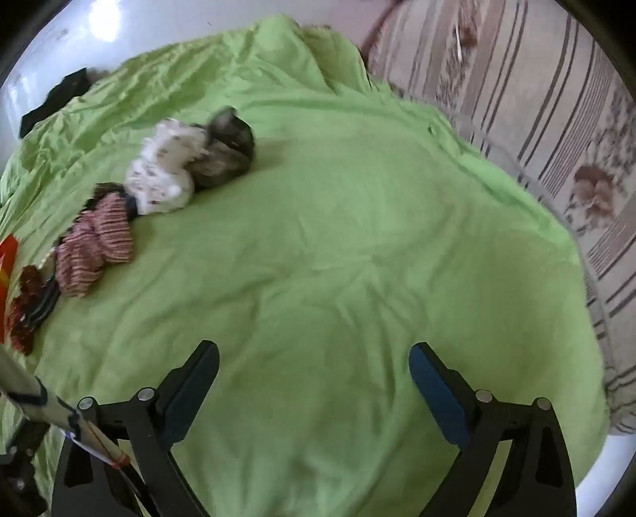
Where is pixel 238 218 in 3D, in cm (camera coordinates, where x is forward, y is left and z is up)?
(17.8, 5.9, 4.3)

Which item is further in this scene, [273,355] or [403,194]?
[403,194]

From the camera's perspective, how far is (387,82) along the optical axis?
0.35 metres

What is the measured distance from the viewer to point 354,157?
226mm

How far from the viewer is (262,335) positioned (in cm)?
12.5

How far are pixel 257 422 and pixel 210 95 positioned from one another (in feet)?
1.70

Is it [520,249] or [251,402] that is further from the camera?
[520,249]

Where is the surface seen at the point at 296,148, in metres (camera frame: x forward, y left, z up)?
(0.241, 0.019, 0.138)

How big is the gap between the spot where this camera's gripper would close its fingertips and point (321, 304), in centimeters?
2.2

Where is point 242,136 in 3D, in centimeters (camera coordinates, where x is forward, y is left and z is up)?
(17.8, 6.1, 11.8)

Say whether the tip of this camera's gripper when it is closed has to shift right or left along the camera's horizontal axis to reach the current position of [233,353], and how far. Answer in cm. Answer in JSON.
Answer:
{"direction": "left", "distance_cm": 4.3}

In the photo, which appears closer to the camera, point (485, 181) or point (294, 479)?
point (294, 479)

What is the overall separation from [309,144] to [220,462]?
0.28m

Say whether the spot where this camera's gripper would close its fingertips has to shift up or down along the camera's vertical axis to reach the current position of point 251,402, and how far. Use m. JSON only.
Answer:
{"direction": "down", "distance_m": 0.023}

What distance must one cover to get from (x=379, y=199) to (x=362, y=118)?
18.0cm

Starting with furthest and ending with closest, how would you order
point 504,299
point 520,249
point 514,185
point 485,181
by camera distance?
point 485,181
point 514,185
point 520,249
point 504,299

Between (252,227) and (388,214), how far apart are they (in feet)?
0.34

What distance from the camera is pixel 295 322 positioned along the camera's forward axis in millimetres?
130

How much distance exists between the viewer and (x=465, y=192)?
207 mm

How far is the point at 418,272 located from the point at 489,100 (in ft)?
0.92

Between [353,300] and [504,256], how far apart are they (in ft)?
0.44

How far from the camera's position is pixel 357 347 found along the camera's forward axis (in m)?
0.12

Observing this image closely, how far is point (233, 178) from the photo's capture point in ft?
0.68

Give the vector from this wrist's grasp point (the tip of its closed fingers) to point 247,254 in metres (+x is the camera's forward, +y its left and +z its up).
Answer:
(0.029, 0.046, 0.050)

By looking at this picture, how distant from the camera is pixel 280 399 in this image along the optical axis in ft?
0.34

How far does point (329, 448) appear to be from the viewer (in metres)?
0.09

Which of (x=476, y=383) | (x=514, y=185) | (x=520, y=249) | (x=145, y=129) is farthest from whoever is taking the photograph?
(x=145, y=129)
